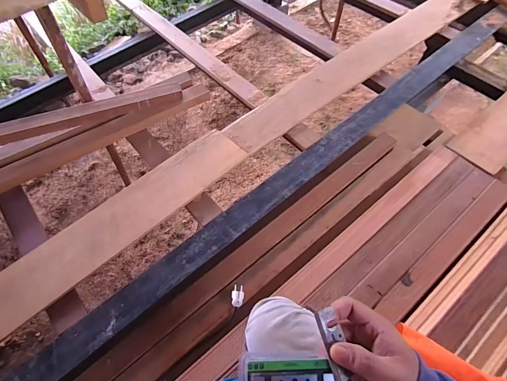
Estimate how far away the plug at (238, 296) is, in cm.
86.8
